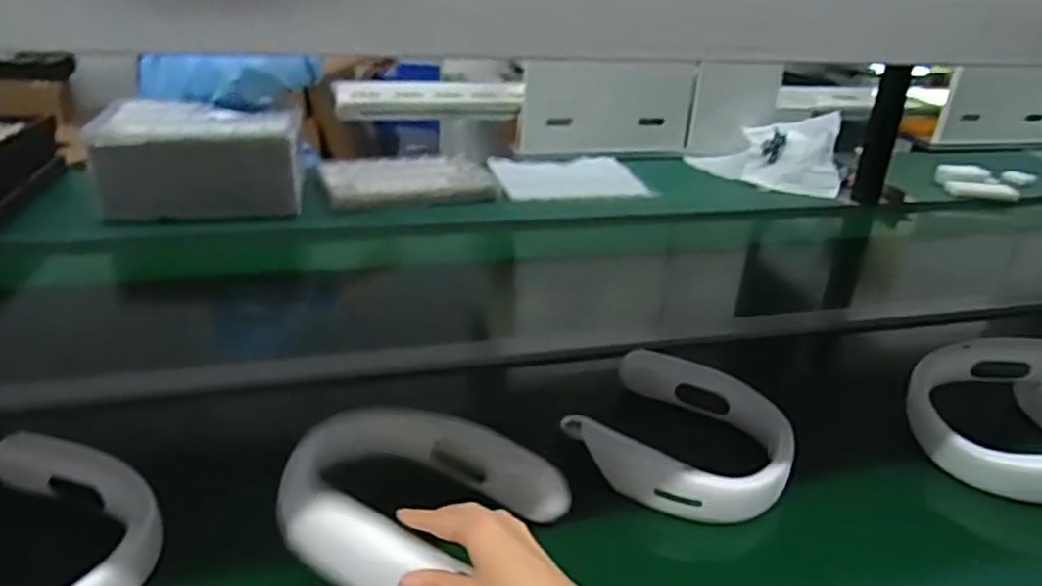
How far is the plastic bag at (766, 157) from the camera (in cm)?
163.7
